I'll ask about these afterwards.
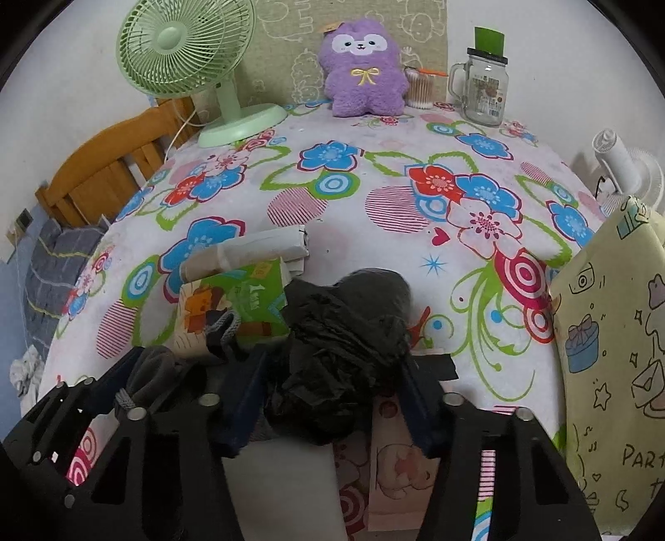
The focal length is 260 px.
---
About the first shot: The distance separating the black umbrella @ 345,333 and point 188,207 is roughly 243 millimetres.
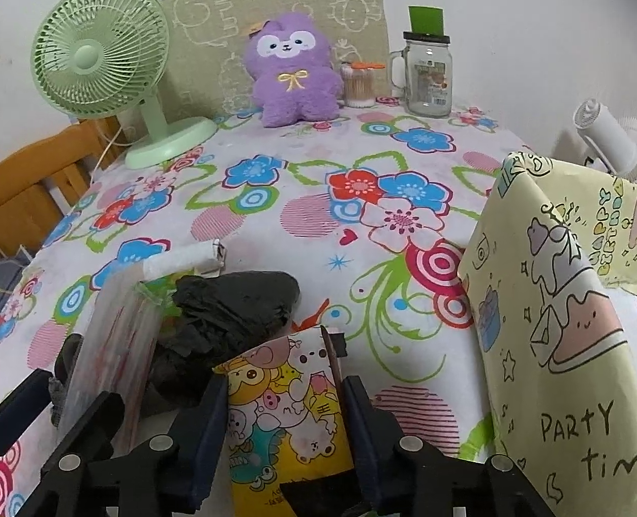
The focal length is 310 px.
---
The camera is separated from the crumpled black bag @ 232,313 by 144 millimetres.
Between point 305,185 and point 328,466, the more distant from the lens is point 305,185.
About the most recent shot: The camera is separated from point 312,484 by 82 millimetres.
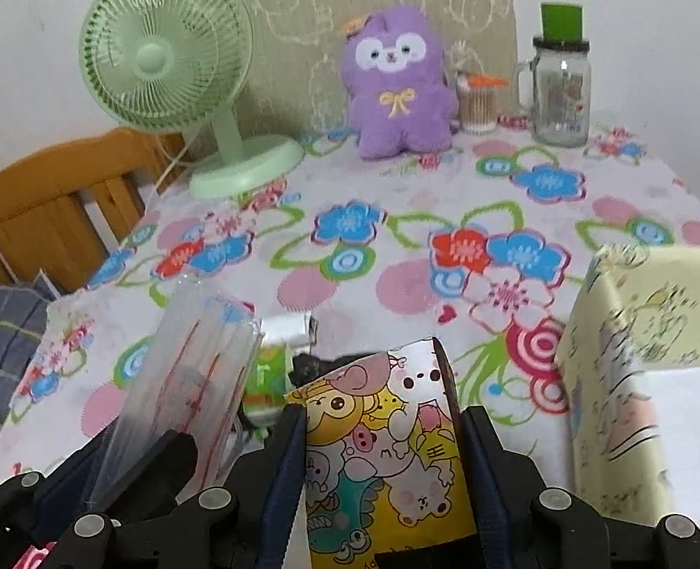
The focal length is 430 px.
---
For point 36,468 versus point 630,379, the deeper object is point 36,468.
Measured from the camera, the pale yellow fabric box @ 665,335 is 188 millimetres away.
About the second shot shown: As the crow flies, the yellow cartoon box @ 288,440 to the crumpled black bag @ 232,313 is 70 millimetres.
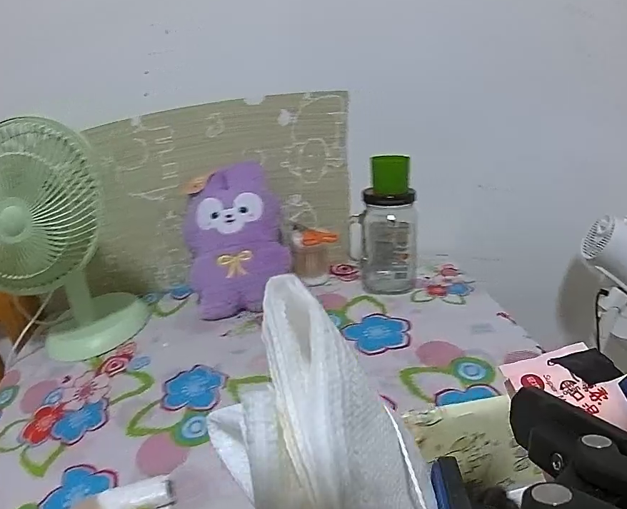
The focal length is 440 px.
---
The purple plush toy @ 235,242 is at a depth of 581 millimetres.
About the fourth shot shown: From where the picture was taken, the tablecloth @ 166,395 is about 436 millimetres away.
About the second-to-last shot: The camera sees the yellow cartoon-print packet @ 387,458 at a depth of 103 millimetres.
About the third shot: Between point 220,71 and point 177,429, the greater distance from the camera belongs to point 220,71.
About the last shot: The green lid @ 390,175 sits 564 millimetres from the camera.
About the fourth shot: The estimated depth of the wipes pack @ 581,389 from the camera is 122 millimetres.
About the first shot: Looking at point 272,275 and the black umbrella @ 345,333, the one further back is point 272,275.
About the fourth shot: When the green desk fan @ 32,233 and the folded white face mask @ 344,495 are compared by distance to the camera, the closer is the folded white face mask.
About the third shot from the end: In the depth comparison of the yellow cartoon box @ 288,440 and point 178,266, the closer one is the yellow cartoon box @ 288,440.
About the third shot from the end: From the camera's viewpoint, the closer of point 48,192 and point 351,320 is point 351,320.
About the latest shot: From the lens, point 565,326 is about 846 millimetres away.
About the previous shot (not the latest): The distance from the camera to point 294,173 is 552 millimetres.
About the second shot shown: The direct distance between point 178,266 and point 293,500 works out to 179 millimetres.
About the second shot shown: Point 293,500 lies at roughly 79 millimetres from the camera.
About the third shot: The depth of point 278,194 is 514 millimetres.
